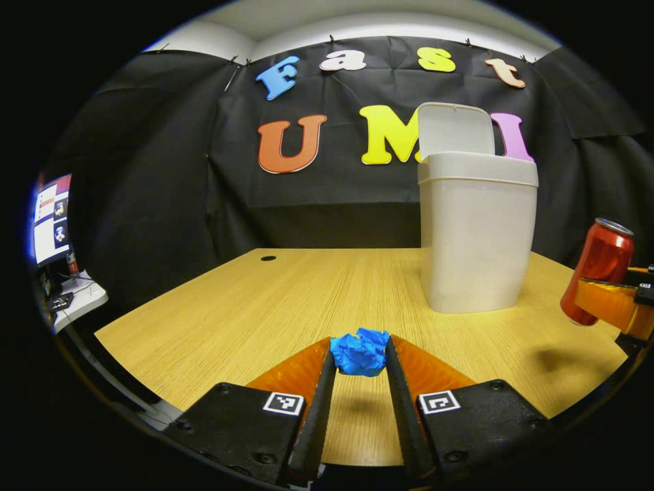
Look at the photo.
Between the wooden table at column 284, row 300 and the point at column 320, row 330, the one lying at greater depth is the wooden table at column 284, row 300.
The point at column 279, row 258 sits 25.7in from the camera.
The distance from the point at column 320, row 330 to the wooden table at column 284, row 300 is 4.7in.
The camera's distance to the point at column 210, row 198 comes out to 29.9in.
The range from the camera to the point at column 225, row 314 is 13.3in.
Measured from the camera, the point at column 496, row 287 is 10.0in away.
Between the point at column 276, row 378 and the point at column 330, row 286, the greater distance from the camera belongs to the point at column 330, row 286.
